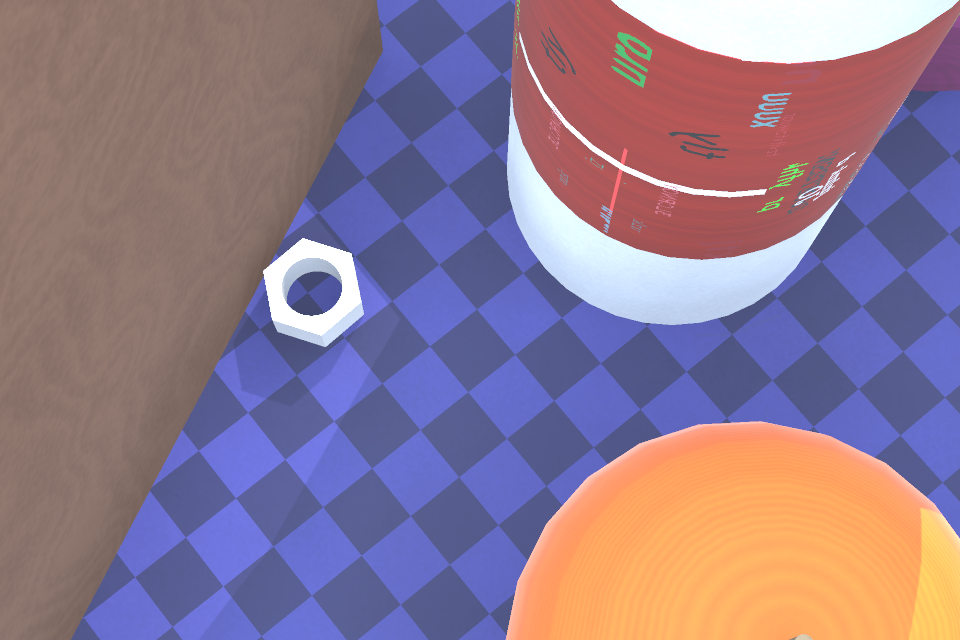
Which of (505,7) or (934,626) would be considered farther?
(505,7)

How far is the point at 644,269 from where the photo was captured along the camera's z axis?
271 mm

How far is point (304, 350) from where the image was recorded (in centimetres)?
29.9

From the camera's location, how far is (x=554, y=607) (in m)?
0.233

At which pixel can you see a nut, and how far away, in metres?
(303,264), 0.297 metres

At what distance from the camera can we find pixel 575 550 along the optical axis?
0.771 feet

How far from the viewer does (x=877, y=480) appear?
0.235 metres

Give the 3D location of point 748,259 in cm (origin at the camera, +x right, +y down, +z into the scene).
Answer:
(4.3, -1.0, 26.6)

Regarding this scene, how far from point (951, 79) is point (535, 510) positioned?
0.110 meters

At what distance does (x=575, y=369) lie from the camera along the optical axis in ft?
0.977

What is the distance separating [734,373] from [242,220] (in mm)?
93

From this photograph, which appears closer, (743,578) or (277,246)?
(743,578)

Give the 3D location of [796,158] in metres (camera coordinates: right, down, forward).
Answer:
(0.043, -0.022, 0.221)

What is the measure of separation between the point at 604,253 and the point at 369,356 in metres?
0.052

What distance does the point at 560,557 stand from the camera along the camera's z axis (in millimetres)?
237

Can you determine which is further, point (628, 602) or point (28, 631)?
point (28, 631)

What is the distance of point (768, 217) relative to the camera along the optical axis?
0.245 meters

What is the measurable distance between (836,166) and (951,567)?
59 mm
